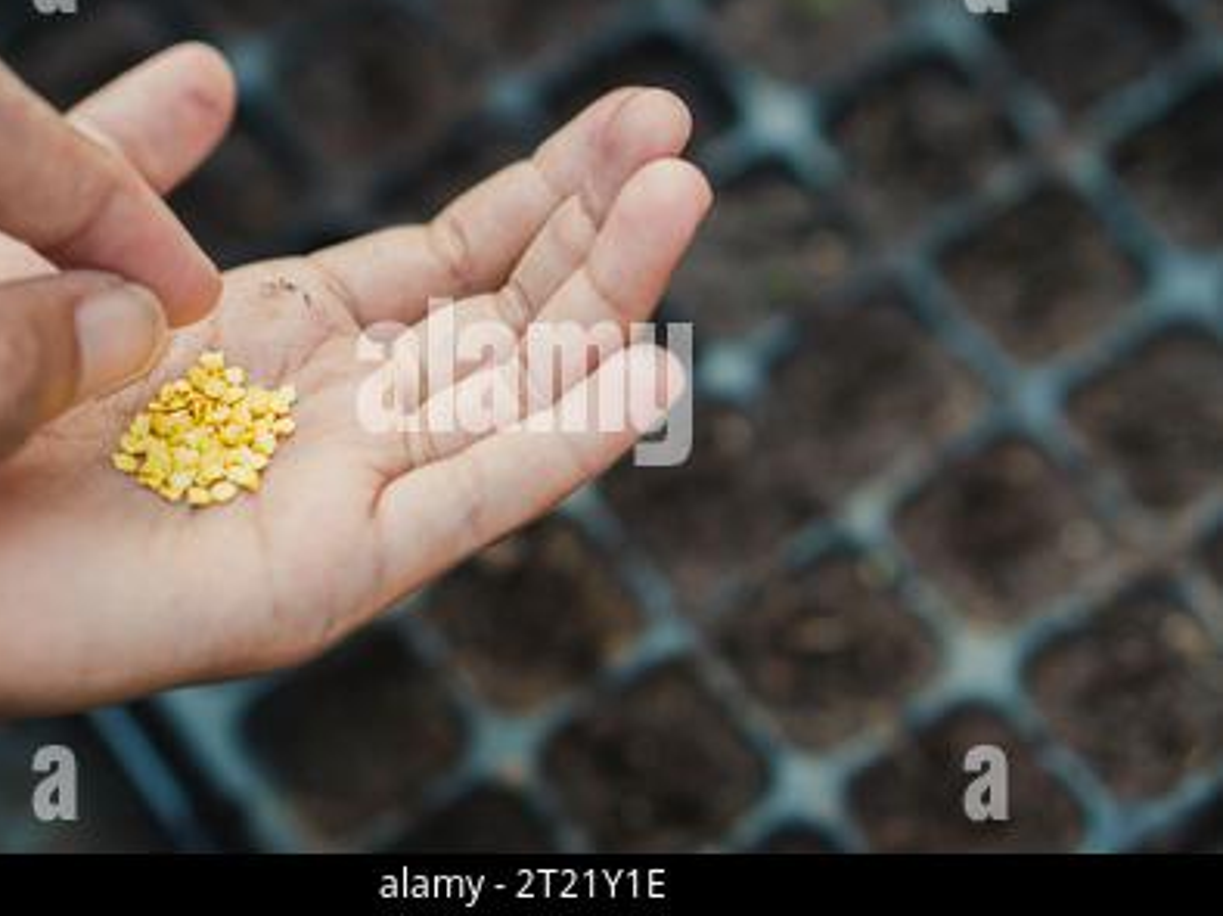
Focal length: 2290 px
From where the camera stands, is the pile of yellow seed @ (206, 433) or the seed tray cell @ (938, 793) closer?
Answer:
pile of yellow seed
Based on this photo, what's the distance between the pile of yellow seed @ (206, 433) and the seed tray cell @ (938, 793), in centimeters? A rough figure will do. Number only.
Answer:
18
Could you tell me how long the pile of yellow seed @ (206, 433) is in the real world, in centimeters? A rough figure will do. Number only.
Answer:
3
